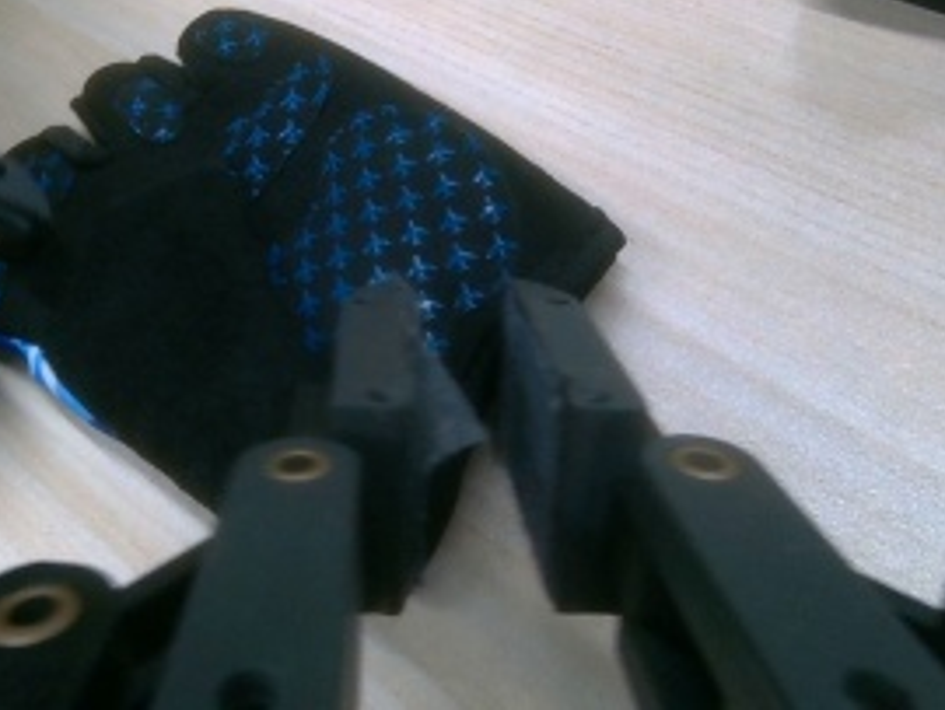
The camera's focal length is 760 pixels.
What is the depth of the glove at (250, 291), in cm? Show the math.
True span ~ 7.8 cm
Edges: (141, 450), (396, 82)
Span in the image = sqrt((396 - 141)**2 + (450 - 82)**2) = 448 px
Distance = focal length * true span / span in the image = 760 * 7.8 / 448 = 13.2 cm
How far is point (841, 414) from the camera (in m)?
0.109
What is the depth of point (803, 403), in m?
0.111
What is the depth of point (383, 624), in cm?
11.2
